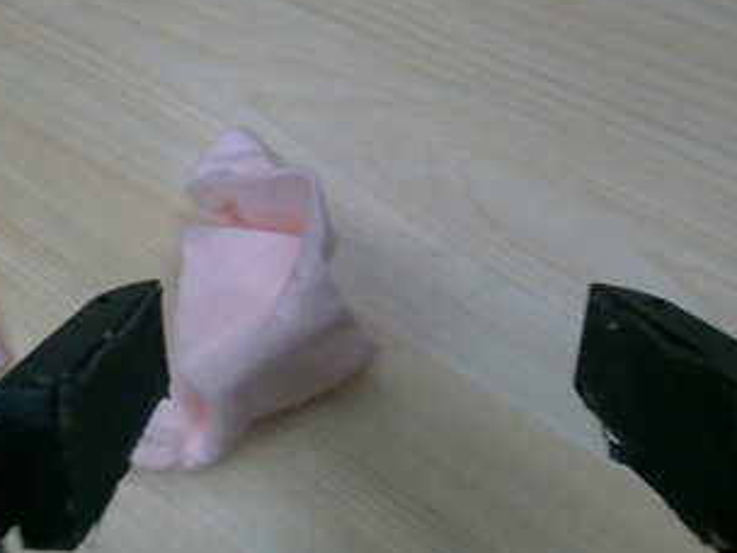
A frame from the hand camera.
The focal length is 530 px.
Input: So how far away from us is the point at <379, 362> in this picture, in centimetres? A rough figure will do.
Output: 17 centimetres or so.
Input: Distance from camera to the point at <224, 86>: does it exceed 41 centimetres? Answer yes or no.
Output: No.
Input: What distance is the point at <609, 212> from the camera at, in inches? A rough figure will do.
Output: The camera is 8 inches from the point at <609, 212>.
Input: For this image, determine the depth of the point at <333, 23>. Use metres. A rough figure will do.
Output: The point at <333, 23> sits about 0.22 metres away.
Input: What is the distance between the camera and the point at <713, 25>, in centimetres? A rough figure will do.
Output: It's 22 centimetres away.
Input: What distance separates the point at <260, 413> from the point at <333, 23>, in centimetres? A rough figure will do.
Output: Around 16 centimetres, point to point.
